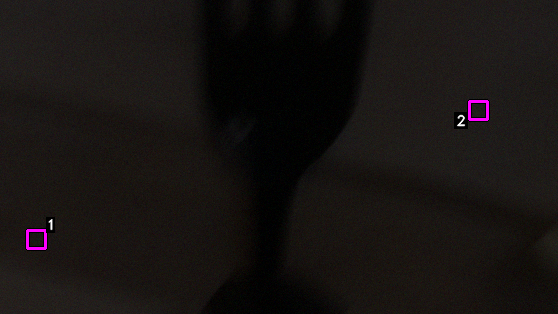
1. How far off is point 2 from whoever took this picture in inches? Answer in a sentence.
The estimated depth of point 2 from the camera is 3.8 in.
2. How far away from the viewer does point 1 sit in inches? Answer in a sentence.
Relative to the camera, point 1 sits at a depth of 4.2 in.
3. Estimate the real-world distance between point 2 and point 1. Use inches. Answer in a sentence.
Point 2 and point 1 sit about 3.4 in from each other.
